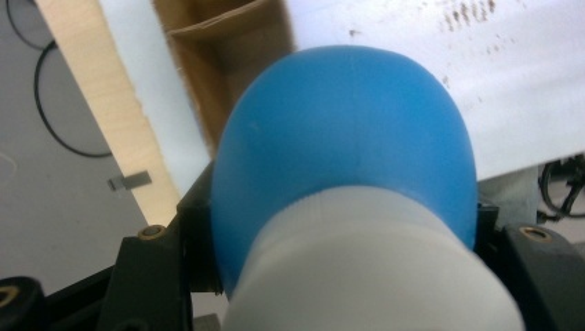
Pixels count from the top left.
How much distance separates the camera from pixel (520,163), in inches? 17.3
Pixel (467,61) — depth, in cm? 39.8
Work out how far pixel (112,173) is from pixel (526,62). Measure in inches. 47.6
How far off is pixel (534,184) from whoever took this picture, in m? 0.530
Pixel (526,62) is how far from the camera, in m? 0.399
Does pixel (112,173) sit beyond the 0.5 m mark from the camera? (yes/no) Yes
